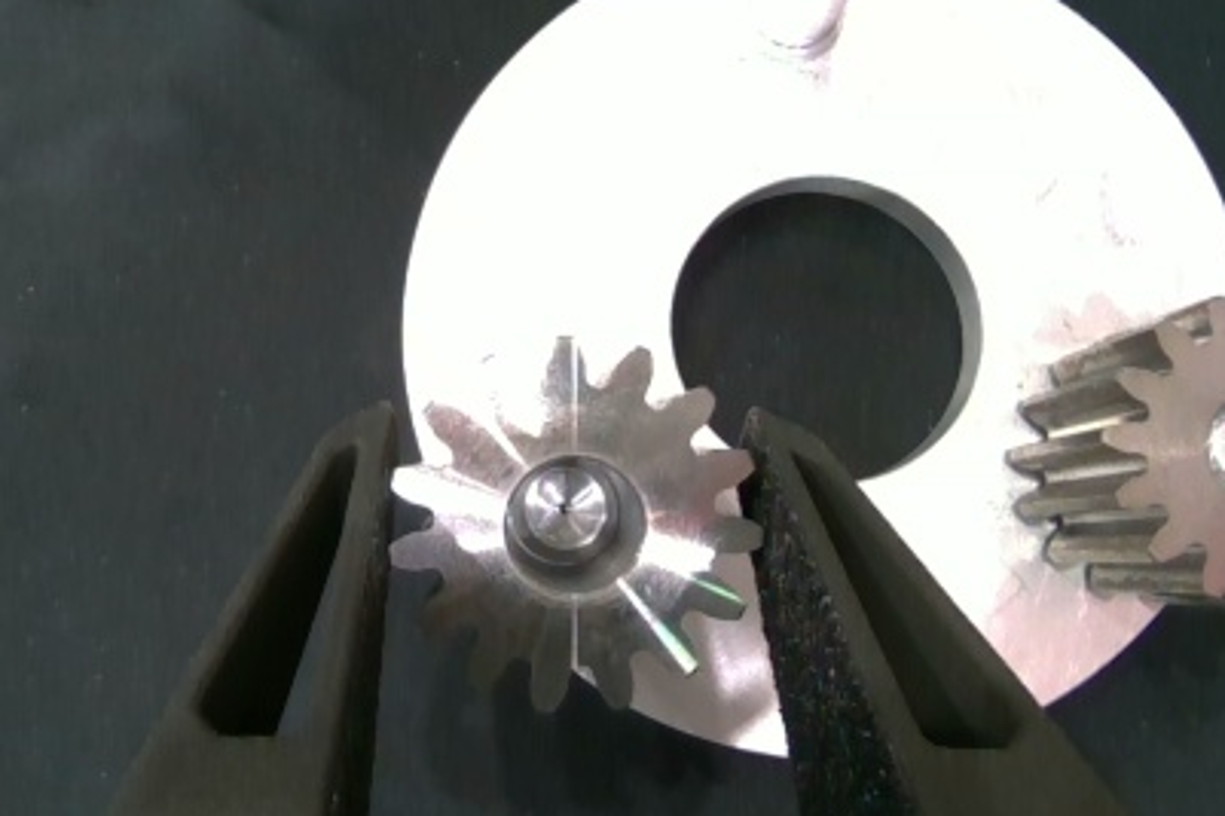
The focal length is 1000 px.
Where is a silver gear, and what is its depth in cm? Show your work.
Location: (581, 530)
Opposite edges: (425, 609), (730, 449)
Span in pixels = √((730 − 425)² + (609 − 449)²) = 344 px
True span ≈ 3.9 cm
Depth = focal length × true span / span in pixels = 1000 × 3.9 / 344 = 11.3 cm
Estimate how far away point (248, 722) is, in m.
0.08
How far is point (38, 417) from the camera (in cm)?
16.7
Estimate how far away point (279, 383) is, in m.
0.17
